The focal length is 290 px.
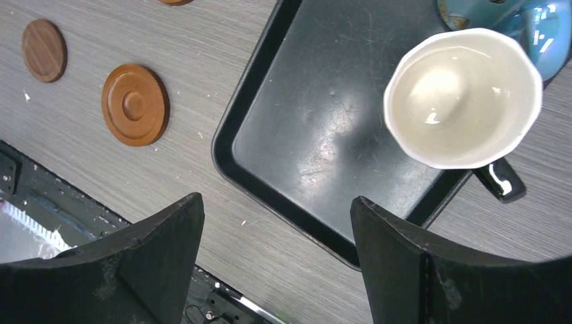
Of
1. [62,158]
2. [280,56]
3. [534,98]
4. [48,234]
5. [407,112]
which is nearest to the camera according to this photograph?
[534,98]

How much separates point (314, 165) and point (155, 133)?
21.5cm

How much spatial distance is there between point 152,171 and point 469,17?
39.4cm

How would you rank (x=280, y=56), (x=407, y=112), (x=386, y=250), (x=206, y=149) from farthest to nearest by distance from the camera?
(x=206, y=149) → (x=280, y=56) → (x=407, y=112) → (x=386, y=250)

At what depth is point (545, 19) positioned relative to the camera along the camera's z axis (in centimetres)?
16.1

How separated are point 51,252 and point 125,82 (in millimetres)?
359

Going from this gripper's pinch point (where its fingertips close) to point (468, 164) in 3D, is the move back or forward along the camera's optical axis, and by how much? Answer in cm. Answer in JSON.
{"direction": "forward", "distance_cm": 2.9}

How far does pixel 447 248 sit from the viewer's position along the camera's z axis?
79 millimetres

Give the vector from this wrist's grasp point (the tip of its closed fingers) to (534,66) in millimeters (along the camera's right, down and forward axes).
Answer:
(155, -78, 25)

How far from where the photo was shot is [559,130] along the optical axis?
249 millimetres

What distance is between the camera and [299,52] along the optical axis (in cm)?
31.3

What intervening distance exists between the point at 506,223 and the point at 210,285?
0.36 metres

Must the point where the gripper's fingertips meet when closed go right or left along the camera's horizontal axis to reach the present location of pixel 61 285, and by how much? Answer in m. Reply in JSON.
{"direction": "left", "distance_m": 0.038}

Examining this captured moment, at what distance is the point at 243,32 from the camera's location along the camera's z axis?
33.1cm

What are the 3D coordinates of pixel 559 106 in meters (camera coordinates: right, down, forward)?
(0.237, -0.050, 0.247)

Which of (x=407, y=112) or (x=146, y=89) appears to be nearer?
(x=407, y=112)

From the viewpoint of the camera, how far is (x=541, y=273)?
0.138 feet

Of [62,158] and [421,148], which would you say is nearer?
[421,148]

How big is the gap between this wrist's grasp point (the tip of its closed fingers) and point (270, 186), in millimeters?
202

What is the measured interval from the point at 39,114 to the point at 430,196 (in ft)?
1.92

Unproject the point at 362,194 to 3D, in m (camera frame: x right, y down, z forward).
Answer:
(0.087, 0.031, 0.316)

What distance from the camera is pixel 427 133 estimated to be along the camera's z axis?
11.03 inches

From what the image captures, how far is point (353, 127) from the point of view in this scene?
30.7 centimetres

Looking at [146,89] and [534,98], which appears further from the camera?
[146,89]

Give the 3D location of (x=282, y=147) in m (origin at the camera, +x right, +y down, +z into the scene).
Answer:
(0.001, -0.021, 0.338)

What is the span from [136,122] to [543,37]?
0.41 metres

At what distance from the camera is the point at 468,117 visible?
0.24 meters
